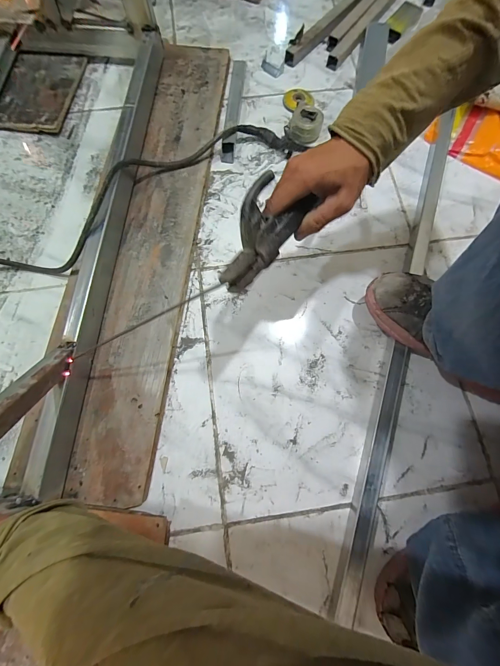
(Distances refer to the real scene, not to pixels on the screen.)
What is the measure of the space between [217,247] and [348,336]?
27.8 cm

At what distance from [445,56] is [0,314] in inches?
26.40

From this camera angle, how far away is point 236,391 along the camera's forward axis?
0.45 meters

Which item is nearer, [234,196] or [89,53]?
[234,196]

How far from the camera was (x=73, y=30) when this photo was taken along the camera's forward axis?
0.59m

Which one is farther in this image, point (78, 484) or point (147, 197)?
point (147, 197)

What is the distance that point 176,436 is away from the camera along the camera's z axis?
0.43m

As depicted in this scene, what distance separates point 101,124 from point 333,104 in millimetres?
503

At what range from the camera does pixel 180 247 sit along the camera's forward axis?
50.3cm

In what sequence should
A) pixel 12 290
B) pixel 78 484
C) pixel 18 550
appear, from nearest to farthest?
pixel 18 550 < pixel 78 484 < pixel 12 290

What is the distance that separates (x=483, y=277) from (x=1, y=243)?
2.377ft

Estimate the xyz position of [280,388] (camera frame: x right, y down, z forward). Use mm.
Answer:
(48, 88, 448)

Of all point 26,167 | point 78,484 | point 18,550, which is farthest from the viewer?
point 26,167

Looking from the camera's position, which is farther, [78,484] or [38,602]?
[78,484]

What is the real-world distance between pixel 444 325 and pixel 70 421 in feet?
1.75

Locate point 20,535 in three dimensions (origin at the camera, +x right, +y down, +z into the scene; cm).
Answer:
(-16.5, 14.5, 20.3)

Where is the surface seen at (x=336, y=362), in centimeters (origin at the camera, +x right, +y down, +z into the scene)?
(14.1, 4.7, 46.1)

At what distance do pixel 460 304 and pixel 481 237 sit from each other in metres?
0.08

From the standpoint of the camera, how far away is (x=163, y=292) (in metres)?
0.48

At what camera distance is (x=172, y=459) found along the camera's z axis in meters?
0.42

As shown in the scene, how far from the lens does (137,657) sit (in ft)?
0.45

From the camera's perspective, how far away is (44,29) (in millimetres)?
597

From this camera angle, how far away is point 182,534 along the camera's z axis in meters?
0.39
